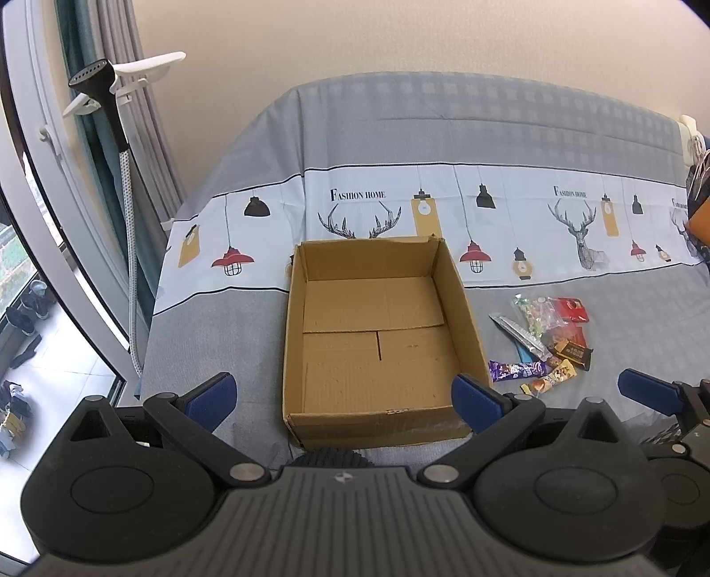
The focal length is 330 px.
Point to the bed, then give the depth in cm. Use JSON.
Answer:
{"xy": [488, 133], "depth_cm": 72.5}

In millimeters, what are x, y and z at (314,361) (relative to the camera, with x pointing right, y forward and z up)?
(-61, 561, -109)

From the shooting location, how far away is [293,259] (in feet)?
1.913

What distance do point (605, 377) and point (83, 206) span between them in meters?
1.408

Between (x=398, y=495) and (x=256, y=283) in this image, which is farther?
(x=256, y=283)

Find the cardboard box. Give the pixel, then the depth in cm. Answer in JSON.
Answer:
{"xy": [377, 337], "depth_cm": 59.5}

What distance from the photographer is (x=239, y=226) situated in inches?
24.81

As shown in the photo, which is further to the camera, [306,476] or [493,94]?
[493,94]

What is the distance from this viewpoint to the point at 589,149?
72.4 cm

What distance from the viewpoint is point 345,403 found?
512 millimetres

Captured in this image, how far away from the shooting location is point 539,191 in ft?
2.464

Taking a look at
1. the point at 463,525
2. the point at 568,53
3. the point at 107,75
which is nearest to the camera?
the point at 463,525

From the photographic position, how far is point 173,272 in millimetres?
582

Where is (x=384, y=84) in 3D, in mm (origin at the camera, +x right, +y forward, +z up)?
(85, 695, 526)

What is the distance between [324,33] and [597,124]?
2.795ft

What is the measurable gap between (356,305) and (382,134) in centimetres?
41.5

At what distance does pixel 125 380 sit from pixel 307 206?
3.114 ft

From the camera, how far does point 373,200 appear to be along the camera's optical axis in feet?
2.400

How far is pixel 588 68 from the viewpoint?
664 millimetres

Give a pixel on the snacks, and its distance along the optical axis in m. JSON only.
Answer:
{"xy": [543, 342], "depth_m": 0.581}
